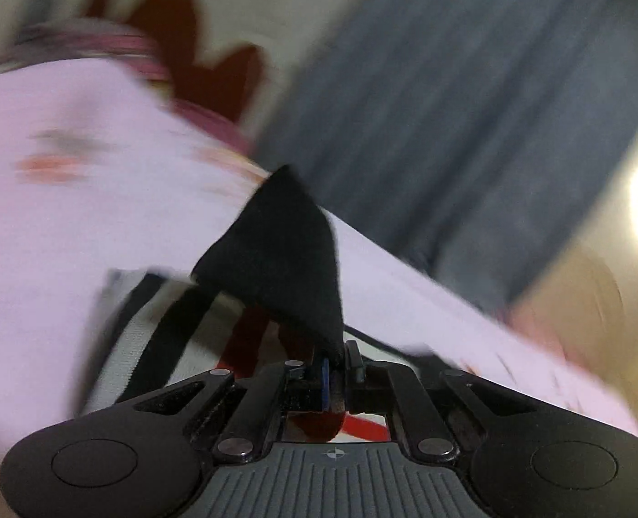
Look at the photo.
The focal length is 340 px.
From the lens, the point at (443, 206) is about 60.9 inches away.
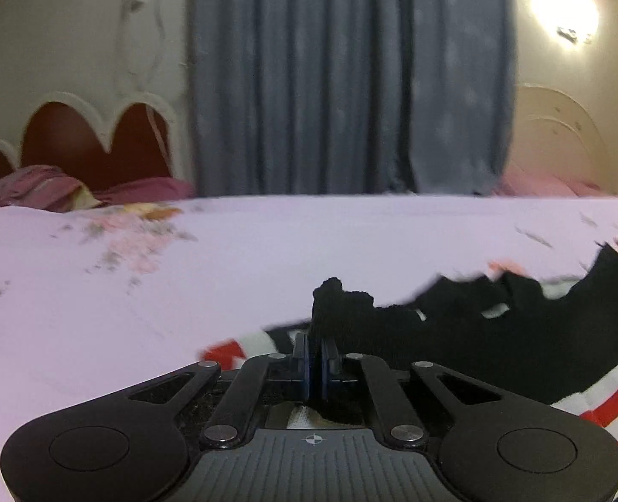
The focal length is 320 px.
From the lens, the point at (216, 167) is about 55.6 inches away.
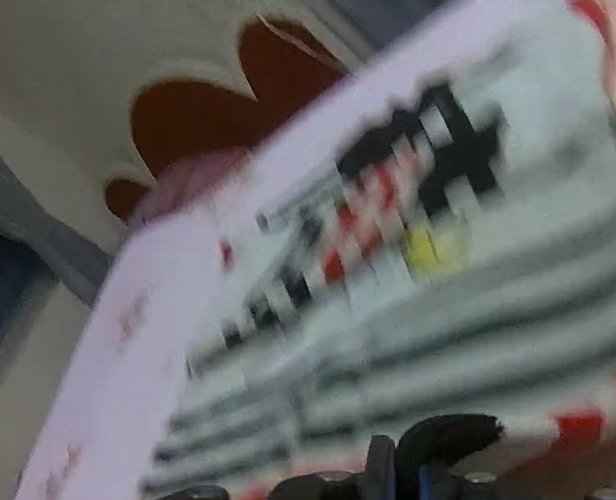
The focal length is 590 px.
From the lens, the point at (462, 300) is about 12.5 inches away.
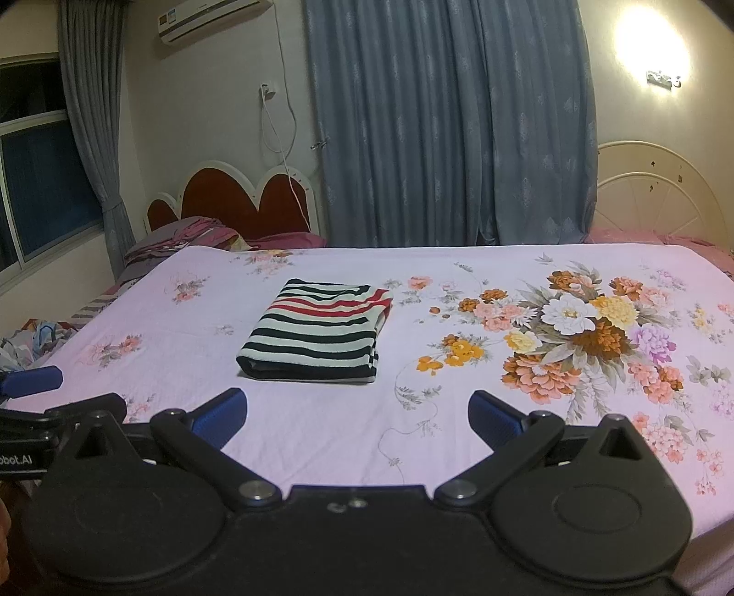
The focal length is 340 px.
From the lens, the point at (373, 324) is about 22.3 inches away.
